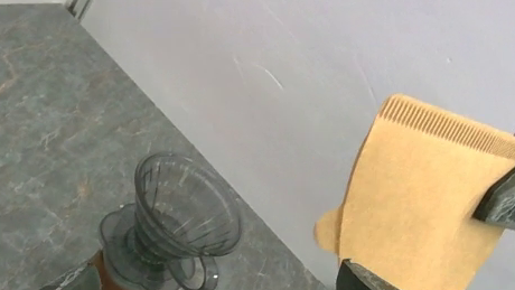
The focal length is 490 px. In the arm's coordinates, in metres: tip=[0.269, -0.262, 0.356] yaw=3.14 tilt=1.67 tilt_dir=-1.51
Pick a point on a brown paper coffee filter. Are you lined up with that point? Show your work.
Brown paper coffee filter: pixel (434, 157)
Going straight down, the gripper lands: below the image
Offset right in the image ≈ 0.066 m
Offset up in the image ≈ 0.052 m
Image right, in the arm's axes = (cos(yaw), sin(yaw)) = (cos(3.14), sin(3.14)) = (-1.000, 0.002)
Image up, in the arm's axes = (-sin(yaw), cos(yaw)) = (-0.002, -1.000)
Move = offset right · image right + offset up · image up = 0.066 · (-1.000, 0.002) + 0.052 · (-0.002, -1.000) = (-0.066, -0.052) m
New position = tip + move = (0.269, -0.262) + (-0.066, -0.052) = (0.203, -0.314) m
Distance to move = √((-0.066)² + (-0.052)²) = 0.084 m
Lined up (within 0.02 m)? 0.084 ≥ 0.02, so no
